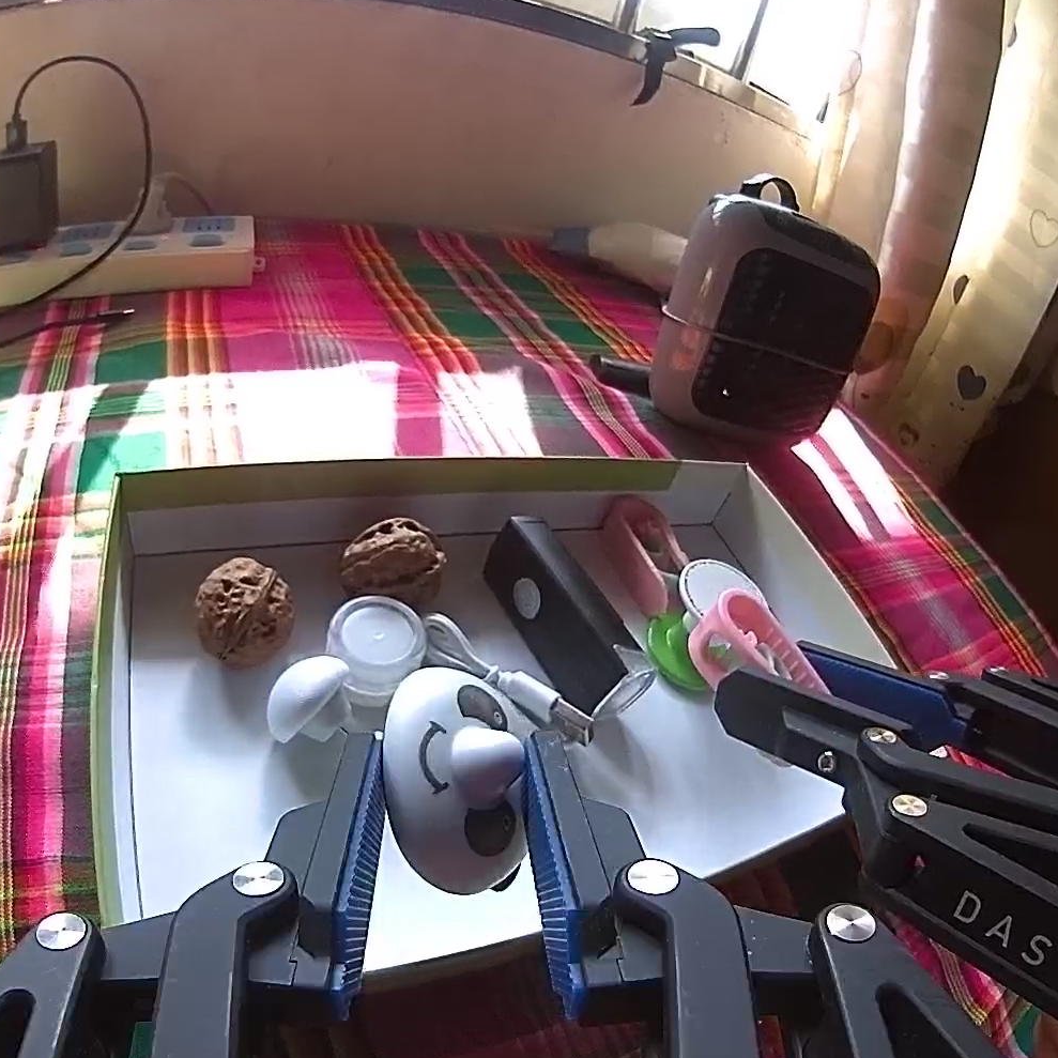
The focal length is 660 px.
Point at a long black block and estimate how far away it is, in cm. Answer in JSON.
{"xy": [558, 611], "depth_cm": 19.4}
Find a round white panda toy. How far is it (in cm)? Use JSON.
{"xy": [457, 794], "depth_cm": 11.2}
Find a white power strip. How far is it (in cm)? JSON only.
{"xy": [65, 263], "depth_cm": 30.6}
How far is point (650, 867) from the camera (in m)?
0.078
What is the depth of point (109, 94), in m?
0.327
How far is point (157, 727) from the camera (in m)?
0.163
